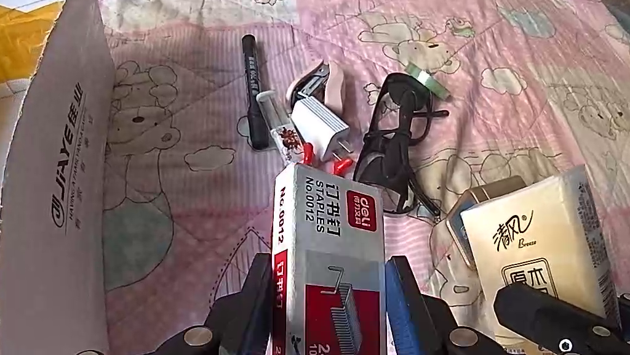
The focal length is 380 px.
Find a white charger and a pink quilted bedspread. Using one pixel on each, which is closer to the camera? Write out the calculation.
White charger: at (315, 120), depth: about 28.3 cm
Pink quilted bedspread: at (550, 87), depth: about 40.0 cm
Compare the depths: 28.3 < 40.0
Closer: white charger
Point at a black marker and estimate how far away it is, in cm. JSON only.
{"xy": [256, 123], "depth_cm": 29.5}
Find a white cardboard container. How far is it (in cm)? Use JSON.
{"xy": [27, 123], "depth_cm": 14.0}
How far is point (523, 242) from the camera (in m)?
0.126
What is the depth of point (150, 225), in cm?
24.5
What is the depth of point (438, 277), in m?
0.251
